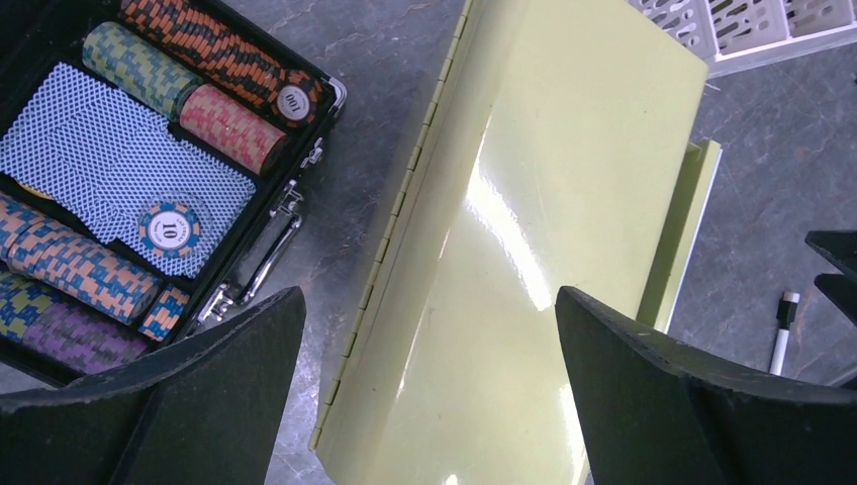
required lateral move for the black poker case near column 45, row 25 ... left
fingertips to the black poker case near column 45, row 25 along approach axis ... 22.9 cm
